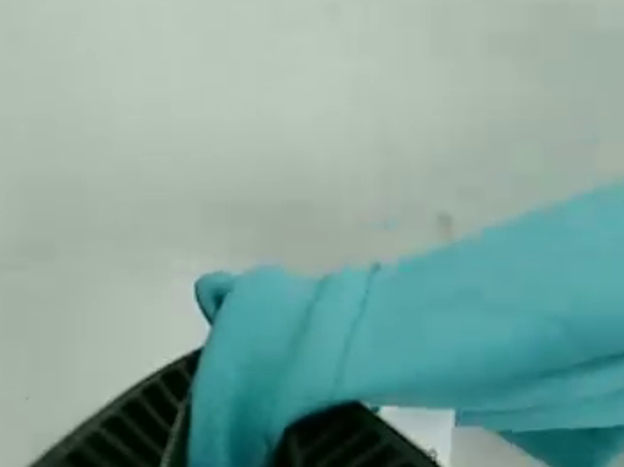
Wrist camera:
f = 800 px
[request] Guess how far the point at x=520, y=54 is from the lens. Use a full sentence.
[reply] The range from the camera to the point at x=520, y=54 is 12.2in.
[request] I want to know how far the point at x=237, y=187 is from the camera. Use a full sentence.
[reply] Judging by eye, the point at x=237, y=187 is 12.8in from the camera.
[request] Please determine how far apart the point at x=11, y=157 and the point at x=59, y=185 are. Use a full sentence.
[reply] The 3D distance between the point at x=11, y=157 and the point at x=59, y=185 comes to 1.1in.
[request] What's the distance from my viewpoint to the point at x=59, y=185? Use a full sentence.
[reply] The point at x=59, y=185 is at a depth of 13.6in.
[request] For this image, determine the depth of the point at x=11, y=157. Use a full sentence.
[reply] In camera coordinates, the point at x=11, y=157 has a depth of 14.0in.
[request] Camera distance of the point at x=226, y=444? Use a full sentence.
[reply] The distance between the lens and the point at x=226, y=444 is 4.5in.
